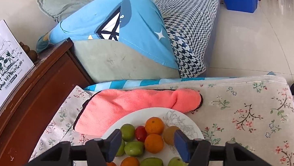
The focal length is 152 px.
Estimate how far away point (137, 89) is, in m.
0.335
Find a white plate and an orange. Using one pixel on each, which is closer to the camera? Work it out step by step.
White plate: pixel (180, 120), depth ~ 25.1 cm
Orange: pixel (154, 143), depth ~ 22.5 cm
Comparison: 22.5 < 25.1
Answer: orange
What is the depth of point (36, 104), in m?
0.352
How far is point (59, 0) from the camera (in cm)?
55.9
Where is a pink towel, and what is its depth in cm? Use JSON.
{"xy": [133, 106], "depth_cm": 31.5}
